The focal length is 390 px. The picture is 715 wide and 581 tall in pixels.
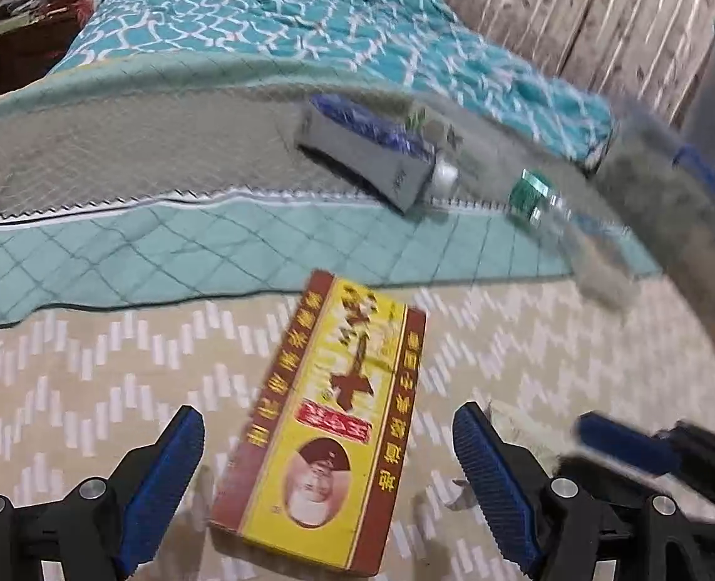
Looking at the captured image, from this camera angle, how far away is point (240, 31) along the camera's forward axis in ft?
2.232

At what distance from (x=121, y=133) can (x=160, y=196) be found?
122 millimetres

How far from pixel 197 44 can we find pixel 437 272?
65.5cm

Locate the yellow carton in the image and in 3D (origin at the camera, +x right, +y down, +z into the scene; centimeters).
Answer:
(325, 426), at (-1.2, 5.2, 14.0)

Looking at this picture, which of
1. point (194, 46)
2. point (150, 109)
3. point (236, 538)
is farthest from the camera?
point (194, 46)

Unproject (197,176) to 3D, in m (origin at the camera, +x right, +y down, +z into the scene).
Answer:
(-0.116, -0.086, 0.258)

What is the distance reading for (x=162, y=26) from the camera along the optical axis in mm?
601

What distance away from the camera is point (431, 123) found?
0.369 meters

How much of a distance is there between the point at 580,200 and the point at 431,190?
328mm

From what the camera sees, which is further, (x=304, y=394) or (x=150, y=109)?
(x=150, y=109)

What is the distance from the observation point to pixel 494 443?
91 mm

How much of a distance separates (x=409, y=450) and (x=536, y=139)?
0.626m

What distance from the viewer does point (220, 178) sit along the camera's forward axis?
26.3 cm

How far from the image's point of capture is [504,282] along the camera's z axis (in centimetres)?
27.6

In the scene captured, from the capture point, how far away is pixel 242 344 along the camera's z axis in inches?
6.95

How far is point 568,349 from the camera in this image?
9.84 inches

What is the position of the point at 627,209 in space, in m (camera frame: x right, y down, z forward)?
(0.529, -0.166, 0.606)

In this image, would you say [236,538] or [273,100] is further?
[273,100]
